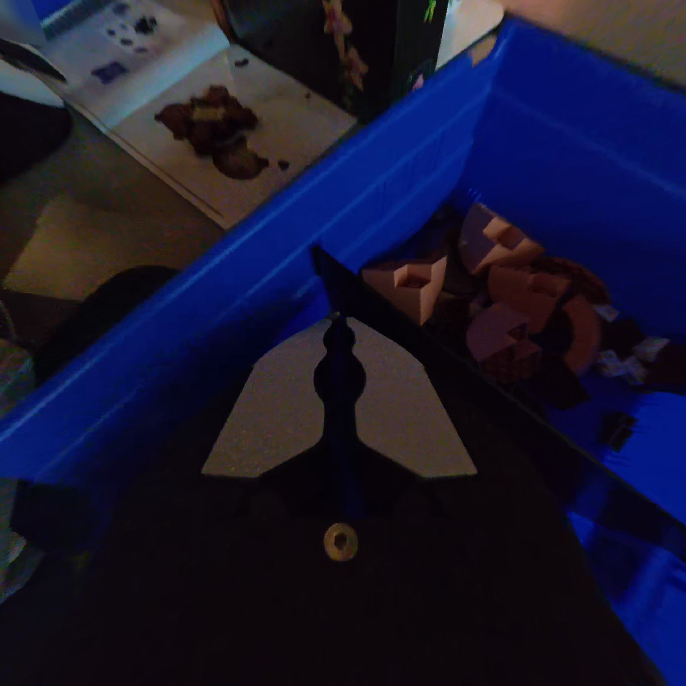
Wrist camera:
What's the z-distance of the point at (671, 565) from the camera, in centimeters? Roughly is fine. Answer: 11 centimeters
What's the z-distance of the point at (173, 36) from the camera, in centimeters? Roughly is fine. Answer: 34 centimeters
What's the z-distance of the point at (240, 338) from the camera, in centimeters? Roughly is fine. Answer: 14 centimeters
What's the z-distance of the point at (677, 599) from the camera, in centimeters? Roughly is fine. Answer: 11 centimeters
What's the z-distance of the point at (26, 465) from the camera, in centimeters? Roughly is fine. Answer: 10 centimeters
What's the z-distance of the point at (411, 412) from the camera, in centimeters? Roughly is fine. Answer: 8 centimeters
